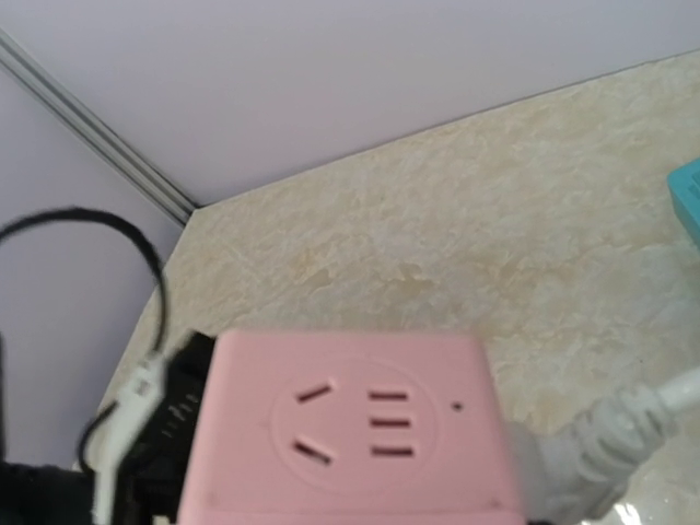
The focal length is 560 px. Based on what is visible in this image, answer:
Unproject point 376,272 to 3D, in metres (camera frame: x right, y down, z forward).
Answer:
(0.031, 0.009, 0.529)

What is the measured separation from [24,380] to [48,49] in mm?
450

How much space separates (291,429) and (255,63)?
608 millimetres

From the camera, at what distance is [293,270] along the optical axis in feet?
2.005

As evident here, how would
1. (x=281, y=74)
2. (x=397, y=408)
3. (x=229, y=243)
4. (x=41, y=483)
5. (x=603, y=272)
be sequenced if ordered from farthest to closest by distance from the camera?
(x=229, y=243) → (x=281, y=74) → (x=603, y=272) → (x=41, y=483) → (x=397, y=408)

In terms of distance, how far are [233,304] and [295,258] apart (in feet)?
0.308

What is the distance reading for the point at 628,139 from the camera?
438mm

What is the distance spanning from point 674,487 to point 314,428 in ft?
0.929

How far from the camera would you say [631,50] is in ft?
1.553

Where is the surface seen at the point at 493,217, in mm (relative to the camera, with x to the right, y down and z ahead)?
(131, -40, 480)

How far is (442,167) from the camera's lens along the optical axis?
565 millimetres

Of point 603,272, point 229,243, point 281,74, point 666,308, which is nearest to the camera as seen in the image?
point 666,308

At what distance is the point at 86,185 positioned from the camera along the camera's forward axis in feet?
2.573

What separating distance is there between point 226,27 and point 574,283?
0.458 meters

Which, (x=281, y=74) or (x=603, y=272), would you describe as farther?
(x=281, y=74)

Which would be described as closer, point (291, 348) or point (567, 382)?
point (291, 348)

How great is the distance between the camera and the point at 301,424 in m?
0.084

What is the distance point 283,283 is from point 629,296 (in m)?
0.362

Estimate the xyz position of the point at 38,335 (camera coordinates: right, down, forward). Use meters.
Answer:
(-0.410, 0.097, 0.688)

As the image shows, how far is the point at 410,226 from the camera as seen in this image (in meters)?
0.538

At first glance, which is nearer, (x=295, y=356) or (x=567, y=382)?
(x=295, y=356)

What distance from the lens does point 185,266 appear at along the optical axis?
777 mm

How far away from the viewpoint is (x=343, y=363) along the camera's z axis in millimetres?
95
